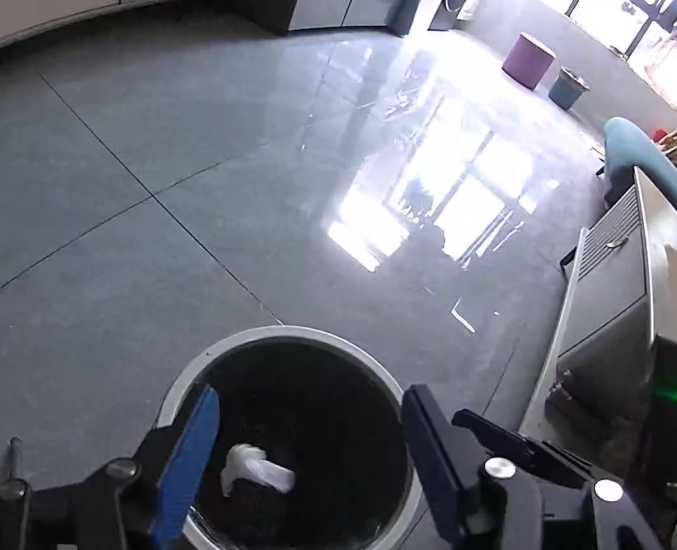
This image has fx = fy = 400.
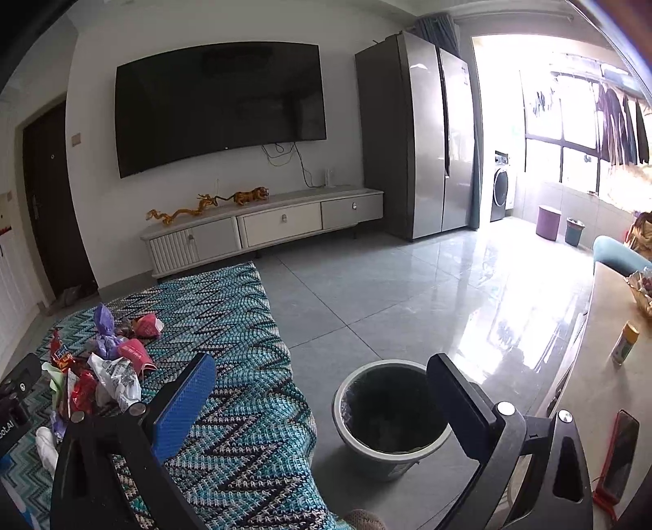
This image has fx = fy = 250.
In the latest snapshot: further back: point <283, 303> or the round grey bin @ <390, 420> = point <283, 303>
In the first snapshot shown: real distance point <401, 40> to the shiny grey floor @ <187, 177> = 175.3 cm
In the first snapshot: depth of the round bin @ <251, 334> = 36.3 cm
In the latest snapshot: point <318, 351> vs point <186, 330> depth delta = 60.5 cm
